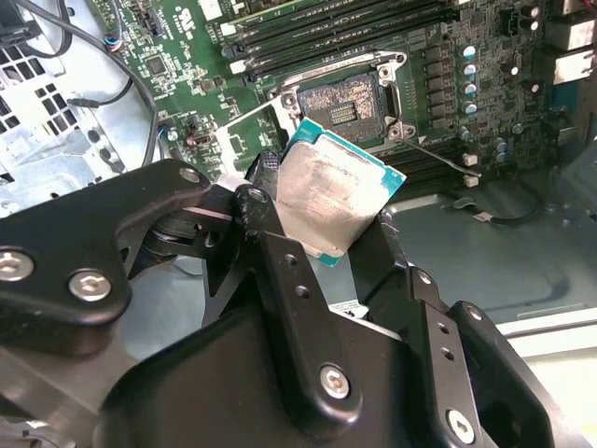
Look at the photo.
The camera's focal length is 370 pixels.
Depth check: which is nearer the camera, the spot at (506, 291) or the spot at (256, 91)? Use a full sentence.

Looking at the spot at (506, 291) and the spot at (256, 91), what sits nearer the lens is the spot at (506, 291).

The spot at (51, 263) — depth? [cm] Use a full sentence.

From the viewpoint of this photo, the spot at (51, 263) is 6.1 centimetres away.

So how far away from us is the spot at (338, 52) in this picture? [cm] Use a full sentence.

The spot at (338, 52) lies at roughly 25.7 centimetres from the camera.

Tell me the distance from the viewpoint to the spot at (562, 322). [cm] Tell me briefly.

The spot at (562, 322) sits 19.3 centimetres from the camera.

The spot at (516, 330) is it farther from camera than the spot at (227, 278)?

yes

